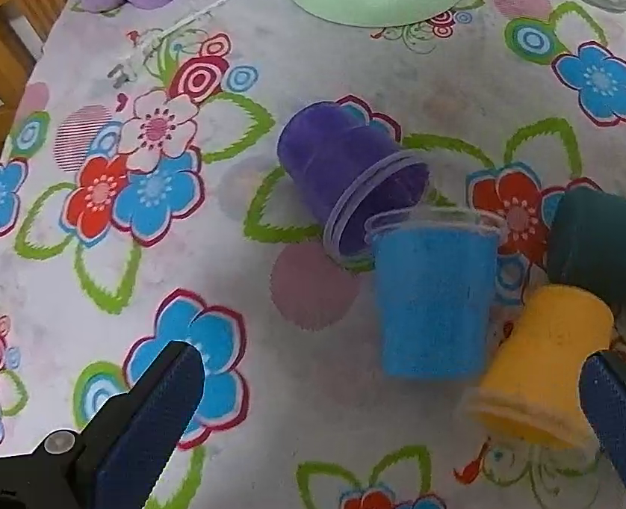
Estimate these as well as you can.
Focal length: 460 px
- yellow-orange cup in frame: yep
- blue cup position in the image: (435, 296)
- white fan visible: nope
- purple cup (x, y): (347, 173)
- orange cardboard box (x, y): not in view
